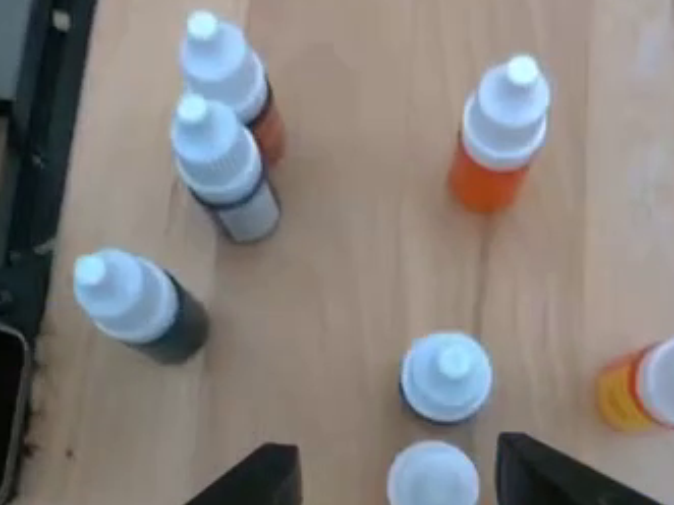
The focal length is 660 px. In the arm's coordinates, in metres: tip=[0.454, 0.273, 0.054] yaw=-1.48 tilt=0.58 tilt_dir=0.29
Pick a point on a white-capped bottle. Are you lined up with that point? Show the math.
White-capped bottle: pixel (430, 487)
Spot straight below the gripper: (402, 460)
Gap right in the picture ~ 0.006 m
Gap up in the picture ~ -0.005 m
Picture right, in the arm's axes = (cos(yaw), sin(yaw)) = (cos(-1.48), sin(-1.48)) = (0.091, -0.996)
Picture up, in the arm's axes = (-sin(yaw), cos(yaw)) = (0.996, 0.091)
Move = gap right * picture right + gap up * picture up = 0.006 * (0.091, -0.996) + (-0.005) * (0.996, 0.091) = (-0.004, -0.006) m
Goal = tip + move = (0.454, 0.273) + (-0.004, -0.006) = (0.450, 0.267) m
Length of the move = sqrt((-0.004)**2 + (-0.006)**2) = 0.007 m
Lined up (within 0.02 m)? 0.007 < 0.02, so yes
